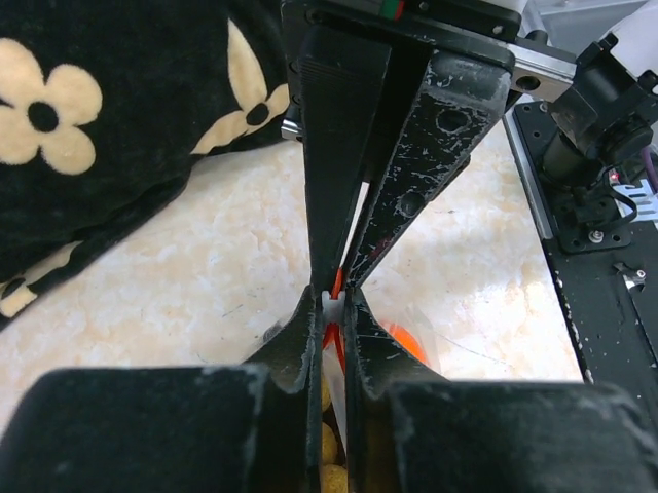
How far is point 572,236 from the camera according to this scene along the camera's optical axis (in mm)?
412

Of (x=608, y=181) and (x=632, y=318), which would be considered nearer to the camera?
(x=632, y=318)

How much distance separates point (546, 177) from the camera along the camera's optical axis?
0.436 meters

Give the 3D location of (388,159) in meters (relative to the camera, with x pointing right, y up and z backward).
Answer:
(0.016, 0.026, -0.121)

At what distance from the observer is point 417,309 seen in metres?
0.405

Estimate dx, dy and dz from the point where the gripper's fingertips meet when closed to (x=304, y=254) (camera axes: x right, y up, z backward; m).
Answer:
(-0.033, 0.011, -0.292)

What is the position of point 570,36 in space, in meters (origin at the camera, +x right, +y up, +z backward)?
(0.319, 0.285, -0.537)

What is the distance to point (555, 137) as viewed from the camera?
1.334ft

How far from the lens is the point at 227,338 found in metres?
0.410

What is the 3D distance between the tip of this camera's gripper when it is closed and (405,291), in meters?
0.276

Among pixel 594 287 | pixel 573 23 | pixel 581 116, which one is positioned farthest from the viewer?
pixel 573 23

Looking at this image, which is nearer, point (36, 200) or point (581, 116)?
point (581, 116)

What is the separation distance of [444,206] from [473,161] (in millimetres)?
72

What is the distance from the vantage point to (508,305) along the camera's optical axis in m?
0.399

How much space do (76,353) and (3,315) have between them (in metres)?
0.094

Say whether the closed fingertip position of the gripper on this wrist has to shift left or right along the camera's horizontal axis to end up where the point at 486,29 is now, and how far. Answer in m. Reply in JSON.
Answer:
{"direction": "right", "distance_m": 0.039}

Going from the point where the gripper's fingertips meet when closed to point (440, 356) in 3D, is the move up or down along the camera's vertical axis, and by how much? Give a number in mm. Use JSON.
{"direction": "down", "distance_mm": 86}

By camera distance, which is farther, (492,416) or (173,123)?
(173,123)

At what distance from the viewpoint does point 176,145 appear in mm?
410

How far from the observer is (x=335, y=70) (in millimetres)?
97

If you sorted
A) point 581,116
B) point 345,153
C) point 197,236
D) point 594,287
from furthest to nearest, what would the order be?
point 197,236 > point 594,287 > point 581,116 > point 345,153

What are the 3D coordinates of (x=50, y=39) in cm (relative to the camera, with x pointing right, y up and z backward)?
(-22.5, 16.5, -31.6)

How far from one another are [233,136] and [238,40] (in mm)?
105

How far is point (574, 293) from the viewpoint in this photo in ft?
1.297

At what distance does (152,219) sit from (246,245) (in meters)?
0.124

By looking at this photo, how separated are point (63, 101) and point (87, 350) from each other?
248 mm

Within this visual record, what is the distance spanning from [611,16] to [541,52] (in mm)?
608
